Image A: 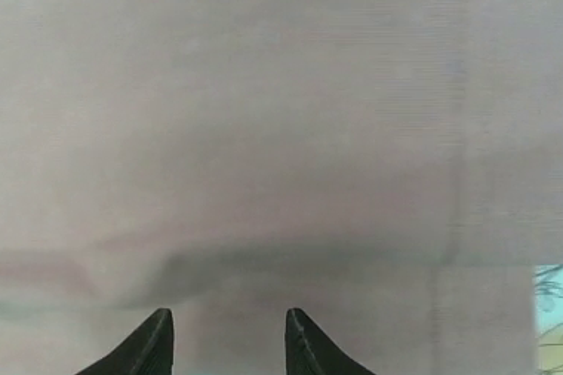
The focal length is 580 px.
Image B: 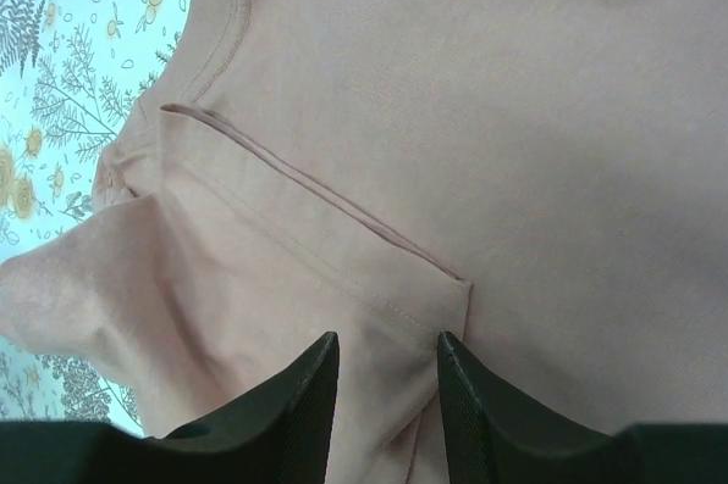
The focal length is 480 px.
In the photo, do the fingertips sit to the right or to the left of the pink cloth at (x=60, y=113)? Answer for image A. right
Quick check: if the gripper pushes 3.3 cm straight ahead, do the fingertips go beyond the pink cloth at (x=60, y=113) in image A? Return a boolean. False
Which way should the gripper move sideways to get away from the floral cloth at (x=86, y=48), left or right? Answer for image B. right
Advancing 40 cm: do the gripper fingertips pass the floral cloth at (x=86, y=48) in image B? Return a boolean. True
